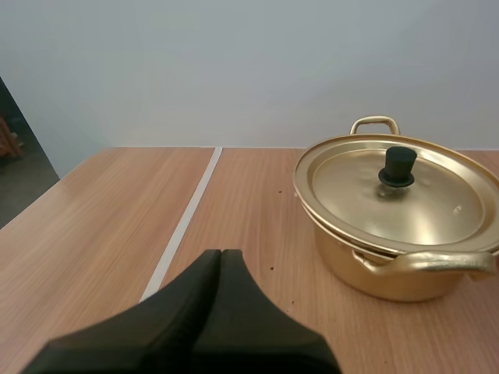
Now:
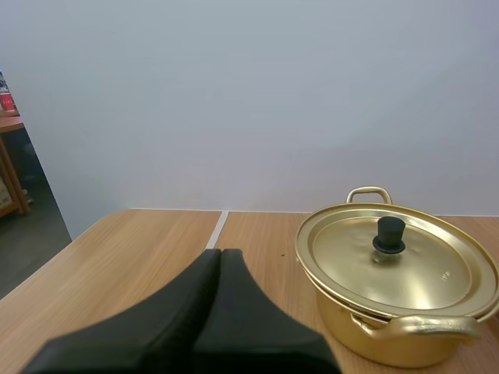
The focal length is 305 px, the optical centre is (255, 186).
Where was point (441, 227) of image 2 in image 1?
[453, 159]
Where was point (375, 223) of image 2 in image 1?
[381, 155]
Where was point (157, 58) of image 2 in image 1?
out of view
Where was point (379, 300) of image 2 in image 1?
[383, 235]
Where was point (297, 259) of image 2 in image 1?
[295, 194]
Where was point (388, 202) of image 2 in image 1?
[396, 133]
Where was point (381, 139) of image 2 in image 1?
[391, 63]
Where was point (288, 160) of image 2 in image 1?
[286, 90]
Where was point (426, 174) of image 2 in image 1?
[437, 103]
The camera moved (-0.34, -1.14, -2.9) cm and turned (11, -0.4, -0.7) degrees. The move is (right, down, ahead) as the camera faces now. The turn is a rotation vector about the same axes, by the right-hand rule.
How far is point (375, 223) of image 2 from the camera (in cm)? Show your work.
In image 1: (381, 155)
Lens distortion: small
With the camera's turn undone = (381, 155) rotated by (-11, 0.4, 0.7) degrees = (383, 215)
Parallax in x = 383 − 375 = 8 px, too small to triangulate
Depth by eye ≈ 32.7 cm
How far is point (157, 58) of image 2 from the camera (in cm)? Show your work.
In image 1: out of view, so can't triangulate
Depth by eye ≈ 43.5 cm
